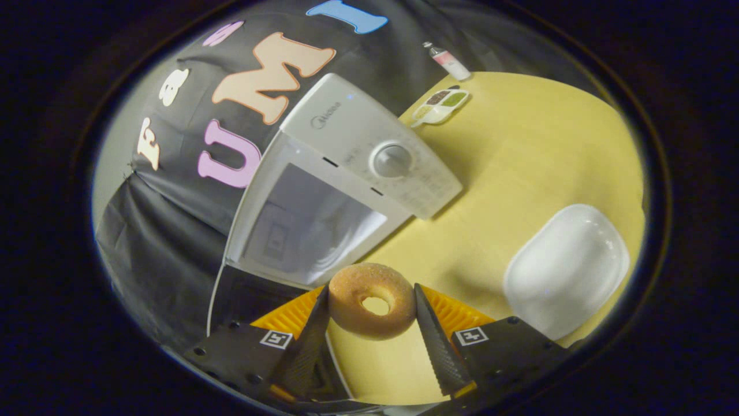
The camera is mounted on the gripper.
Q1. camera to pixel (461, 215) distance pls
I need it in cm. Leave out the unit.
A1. 24.8

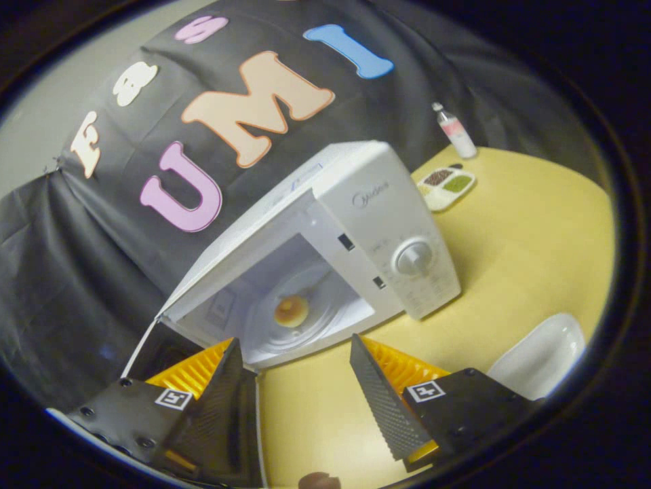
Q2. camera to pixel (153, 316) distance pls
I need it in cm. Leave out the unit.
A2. 63.8

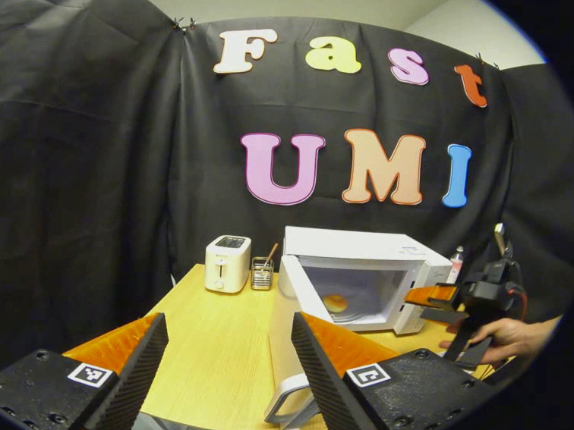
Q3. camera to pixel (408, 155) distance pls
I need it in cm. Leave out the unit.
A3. 83.1

